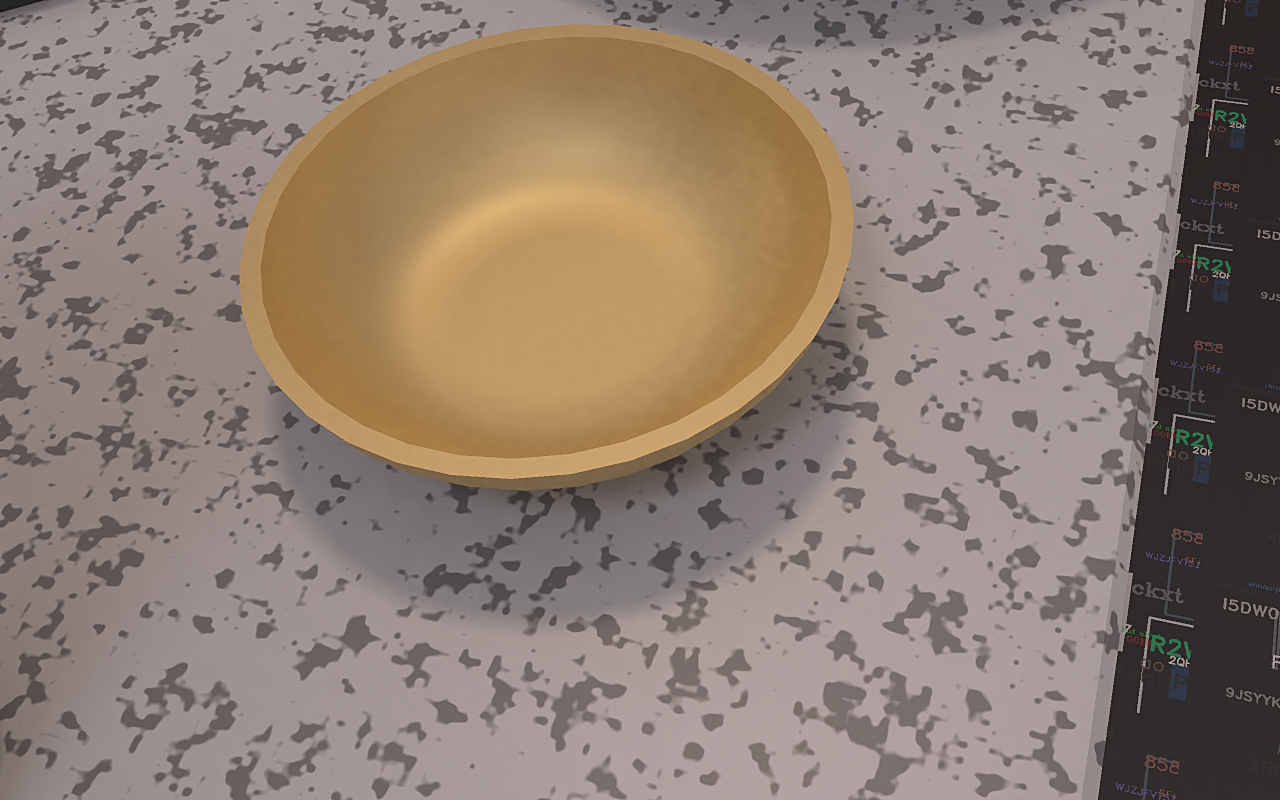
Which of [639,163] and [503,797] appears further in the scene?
[639,163]

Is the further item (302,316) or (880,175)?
(880,175)

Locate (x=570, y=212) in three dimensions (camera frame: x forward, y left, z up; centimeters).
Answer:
(23.7, 1.1, 2.9)

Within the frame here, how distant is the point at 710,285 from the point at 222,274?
0.259ft

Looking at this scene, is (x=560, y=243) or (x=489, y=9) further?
(x=489, y=9)

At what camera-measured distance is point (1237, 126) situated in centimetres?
129.2

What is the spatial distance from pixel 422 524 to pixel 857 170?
0.09 m

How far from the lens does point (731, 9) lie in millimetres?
270

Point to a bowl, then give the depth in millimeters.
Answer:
(547, 255), 232 millimeters

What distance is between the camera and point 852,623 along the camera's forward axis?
19.4 cm

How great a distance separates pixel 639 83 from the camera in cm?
23.6

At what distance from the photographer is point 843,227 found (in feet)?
0.67

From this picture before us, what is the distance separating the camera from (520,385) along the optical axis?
0.713 feet

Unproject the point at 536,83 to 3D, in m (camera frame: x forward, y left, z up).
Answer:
(0.238, 0.016, 0.050)

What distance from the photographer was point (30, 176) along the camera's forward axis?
10.25 inches

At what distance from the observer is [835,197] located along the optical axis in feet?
0.68

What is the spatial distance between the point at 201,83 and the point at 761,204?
110mm

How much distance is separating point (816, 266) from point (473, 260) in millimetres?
56
